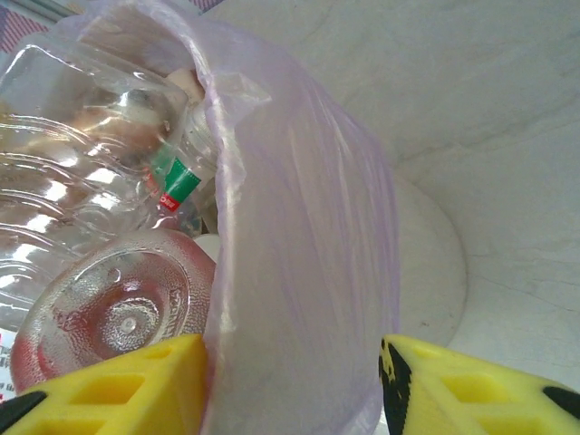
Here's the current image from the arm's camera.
Checking: how far is point (238, 364) from my camera right now? Report lengths in millimeters.
86mm

nearer the camera? point (426, 181) or point (222, 111)
point (222, 111)

Please tell me whether point (39, 63) or point (408, 332) is farther from the camera.
point (408, 332)

